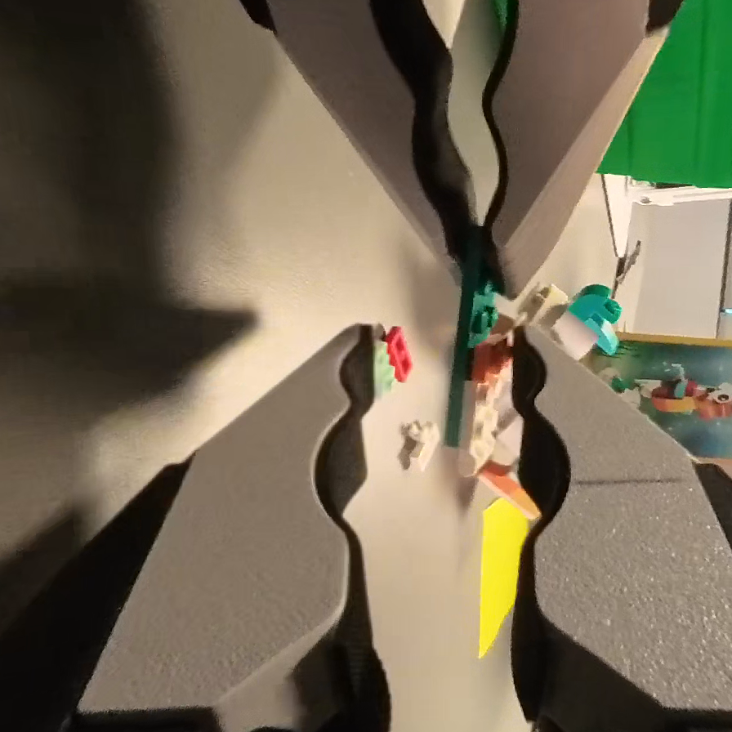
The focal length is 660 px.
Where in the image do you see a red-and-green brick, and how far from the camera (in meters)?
(393, 361), 0.196 meters

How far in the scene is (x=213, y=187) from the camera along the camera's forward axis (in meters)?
0.133

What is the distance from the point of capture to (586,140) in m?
0.103

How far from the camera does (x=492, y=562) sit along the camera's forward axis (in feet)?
1.042

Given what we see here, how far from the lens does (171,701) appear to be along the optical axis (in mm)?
66

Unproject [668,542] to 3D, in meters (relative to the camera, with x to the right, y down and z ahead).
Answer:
(0.038, 0.022, 0.077)

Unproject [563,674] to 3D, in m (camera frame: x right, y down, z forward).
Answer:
(0.021, 0.033, 0.067)

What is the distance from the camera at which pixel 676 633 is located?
0.066 meters

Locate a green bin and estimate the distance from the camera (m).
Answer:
(722,82), 0.228 m

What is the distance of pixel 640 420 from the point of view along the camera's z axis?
9.9 centimetres

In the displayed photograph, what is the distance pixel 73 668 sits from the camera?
7.0cm

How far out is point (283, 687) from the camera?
0.220 feet

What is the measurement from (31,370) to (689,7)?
9.11 inches

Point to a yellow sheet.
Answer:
(500, 574)
